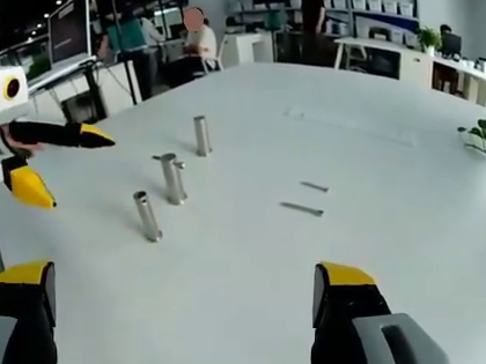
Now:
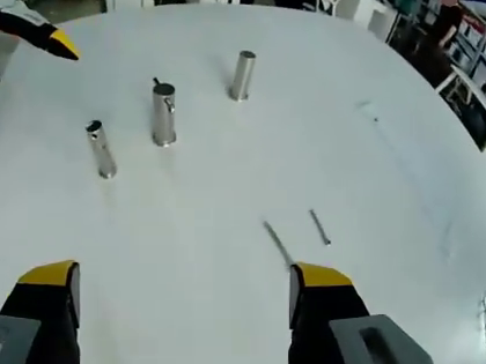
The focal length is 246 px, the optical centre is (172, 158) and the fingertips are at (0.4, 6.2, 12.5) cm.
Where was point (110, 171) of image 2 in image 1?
[158, 235]
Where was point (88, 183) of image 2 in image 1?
[146, 248]
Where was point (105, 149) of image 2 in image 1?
[151, 213]
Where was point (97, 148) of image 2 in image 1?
[146, 213]
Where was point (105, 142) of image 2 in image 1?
[150, 207]
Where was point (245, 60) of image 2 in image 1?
[200, 122]
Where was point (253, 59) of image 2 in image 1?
[204, 119]
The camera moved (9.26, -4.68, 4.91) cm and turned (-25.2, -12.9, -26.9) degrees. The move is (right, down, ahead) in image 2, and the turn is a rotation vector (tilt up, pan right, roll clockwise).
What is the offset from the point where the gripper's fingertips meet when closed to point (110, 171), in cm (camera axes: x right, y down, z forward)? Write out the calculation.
Match in image 1: (158, 235)
Lens distortion: small
Without the rotation = (158, 235) rotated by (25.2, 12.9, 26.9) degrees = (205, 126)
Disparity in x = 205 - 110 = 95 px
Pixels from centre = 205 - 172 = 33 px
Depth = (focal length * move right - pixels from centre * move ahead) / disparity = (246 * 9.26 - 33 * 4.91) / 95 = (2277.96 - 162.03) / 95 = 2115.93 / 95 = 22.3 cm
Right of the camera = (x - centre x) * depth / focal length = (110 - 172) * 22.3 / 246 = -5.6 cm
Down from the camera = (y - centre y) * depth / focal length = (171 - 158) * 22.3 / 246 = 1.2 cm
Offset = (right, down, depth) - fingertips = (-5.6, 1.2, 22.3) - (0.4, 6.2, 12.5) = (-6.0, -5.0, 9.8) cm
Between the fingers? no
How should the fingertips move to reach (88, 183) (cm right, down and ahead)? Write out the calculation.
Match in image 1: (146, 248)
Lens distortion: small
Without the rotation = (146, 248) rotated by (25.2, 12.9, 26.9) degrees = (189, 132)
Disparity in x = 189 - 88 = 101 px
Pixels from centre = 189 - 172 = 17 px
Depth = (focal length * move right - pixels from centre * move ahead) / disparity = (246 * 9.26 - 17 * 4.91) / 101 = (2277.96 - 83.47) / 101 = 2194.49 / 101 = 21.7 cm
Right of the camera ~ -7.8 cm
Down from the camera ~ 2.3 cm
Offset = (right, down, depth) - fingertips = (-7.8, 2.3, 21.7) - (0.4, 6.2, 12.5) = (-8.2, -3.9, 9.2) cm
Between the fingers? no
